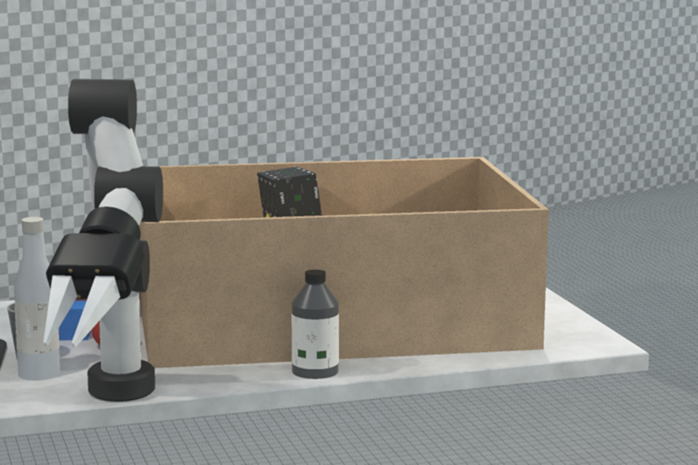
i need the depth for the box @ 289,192 about 2.47 m
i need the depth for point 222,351 about 2.37 m
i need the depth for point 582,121 about 6.78 m
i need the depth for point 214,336 about 2.36 m
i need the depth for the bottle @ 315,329 about 2.29 m
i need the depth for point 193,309 about 2.34 m
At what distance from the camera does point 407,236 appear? about 2.37 m
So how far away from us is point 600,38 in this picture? about 6.74 m
